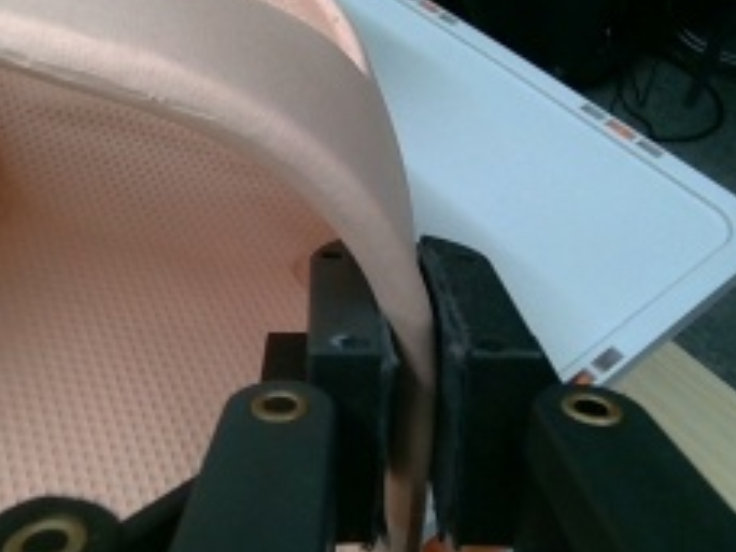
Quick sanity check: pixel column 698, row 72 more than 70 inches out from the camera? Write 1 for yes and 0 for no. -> 0
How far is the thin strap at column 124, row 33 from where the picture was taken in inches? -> 2.9
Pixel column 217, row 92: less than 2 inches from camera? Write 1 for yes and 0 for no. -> 0
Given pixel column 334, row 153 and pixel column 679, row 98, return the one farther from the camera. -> pixel column 679, row 98
